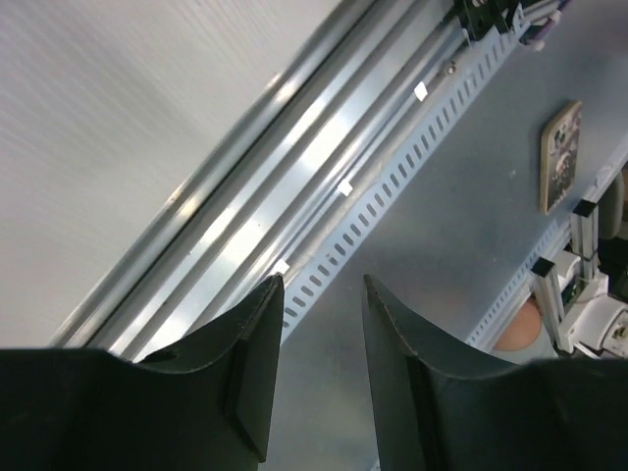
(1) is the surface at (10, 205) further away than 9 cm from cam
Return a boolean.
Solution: True
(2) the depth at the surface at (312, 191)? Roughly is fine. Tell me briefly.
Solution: About 29 cm.
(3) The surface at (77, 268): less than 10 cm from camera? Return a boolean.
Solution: False
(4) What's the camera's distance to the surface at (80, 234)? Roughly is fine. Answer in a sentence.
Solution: The depth is 20 cm.
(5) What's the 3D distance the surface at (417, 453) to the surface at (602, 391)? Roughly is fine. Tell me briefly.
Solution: Just about 5 cm.
